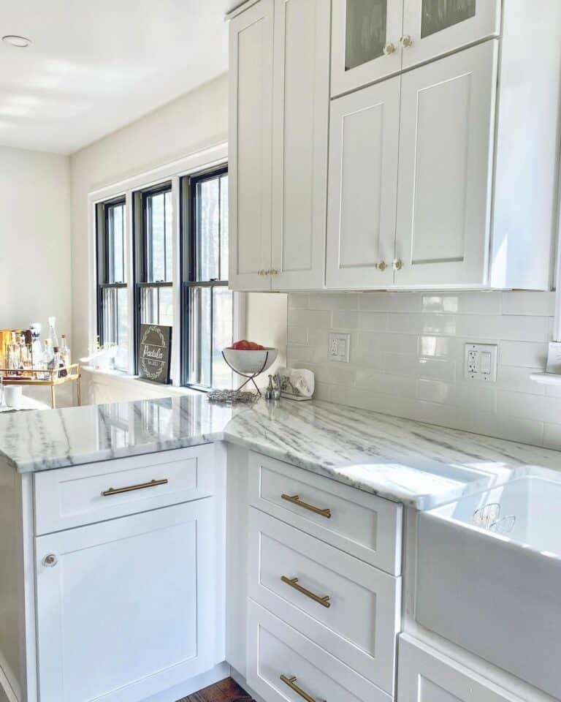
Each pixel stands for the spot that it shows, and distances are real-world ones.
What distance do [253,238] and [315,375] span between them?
631mm

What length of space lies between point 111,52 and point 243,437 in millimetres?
2130

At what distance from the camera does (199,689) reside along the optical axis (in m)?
1.88

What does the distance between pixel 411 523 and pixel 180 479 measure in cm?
78

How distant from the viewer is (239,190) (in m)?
2.21

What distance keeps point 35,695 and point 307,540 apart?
2.76 ft

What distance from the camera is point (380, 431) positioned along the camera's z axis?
1772mm

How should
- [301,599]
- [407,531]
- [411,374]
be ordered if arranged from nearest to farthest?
[407,531] < [301,599] < [411,374]

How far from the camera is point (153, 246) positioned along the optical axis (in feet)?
13.1

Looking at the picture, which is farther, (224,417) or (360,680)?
(224,417)

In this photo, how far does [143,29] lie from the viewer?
2480 millimetres

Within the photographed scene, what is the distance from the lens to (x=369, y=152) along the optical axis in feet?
5.47

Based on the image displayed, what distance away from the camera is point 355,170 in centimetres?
171

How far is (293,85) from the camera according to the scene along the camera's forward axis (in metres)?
1.94

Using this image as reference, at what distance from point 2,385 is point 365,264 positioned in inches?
124

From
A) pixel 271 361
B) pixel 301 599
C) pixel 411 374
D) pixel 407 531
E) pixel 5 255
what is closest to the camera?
pixel 407 531

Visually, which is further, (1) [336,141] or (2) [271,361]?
(2) [271,361]

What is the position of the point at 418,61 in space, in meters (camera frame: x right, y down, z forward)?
(0.38, -0.79, 1.51)

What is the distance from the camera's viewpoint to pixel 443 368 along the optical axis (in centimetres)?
185

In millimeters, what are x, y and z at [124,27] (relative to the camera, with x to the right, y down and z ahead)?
(-692, -1434, 2465)

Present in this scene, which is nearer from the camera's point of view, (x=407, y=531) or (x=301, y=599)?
(x=407, y=531)

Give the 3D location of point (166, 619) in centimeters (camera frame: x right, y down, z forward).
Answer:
(-35, 83, 172)

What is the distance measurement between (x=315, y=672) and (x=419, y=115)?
1516 millimetres
